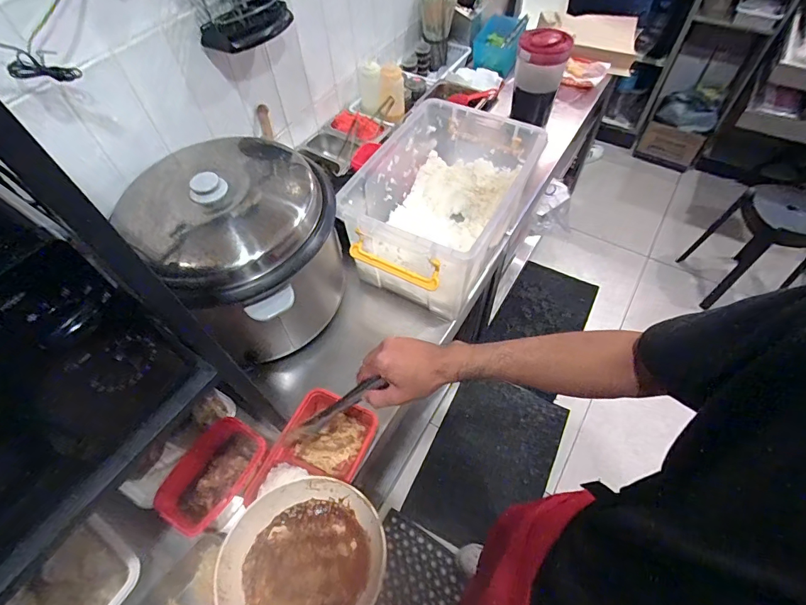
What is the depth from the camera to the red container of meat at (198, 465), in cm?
67.5
